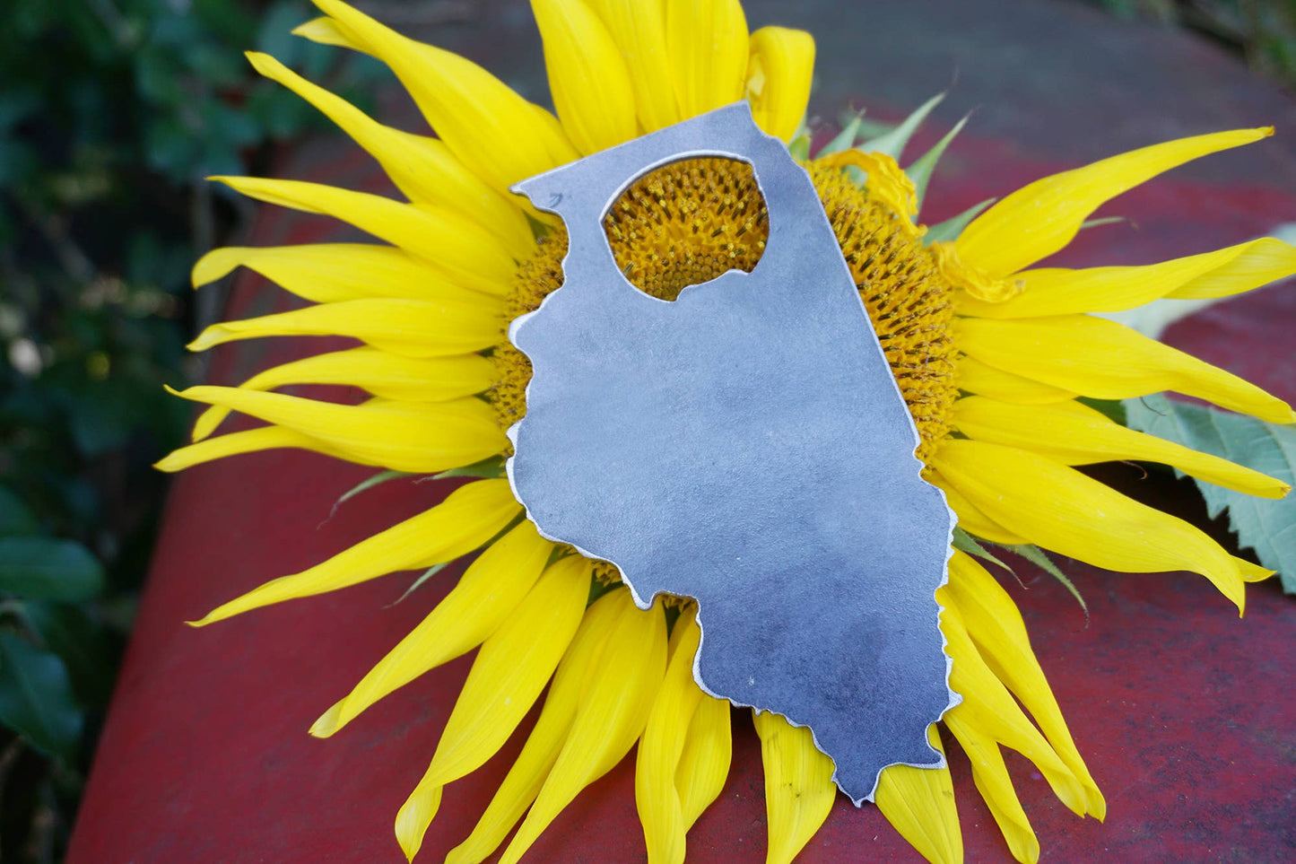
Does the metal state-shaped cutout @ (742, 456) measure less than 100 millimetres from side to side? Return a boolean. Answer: True
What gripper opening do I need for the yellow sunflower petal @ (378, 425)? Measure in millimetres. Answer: 8 millimetres.
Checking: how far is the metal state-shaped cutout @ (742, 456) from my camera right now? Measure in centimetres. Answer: 19.1 centimetres.
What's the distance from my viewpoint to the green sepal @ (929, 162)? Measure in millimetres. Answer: 217 millimetres.
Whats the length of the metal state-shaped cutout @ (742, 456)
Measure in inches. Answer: 3.3 inches.
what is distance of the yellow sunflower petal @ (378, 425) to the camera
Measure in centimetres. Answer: 20.1 centimetres.
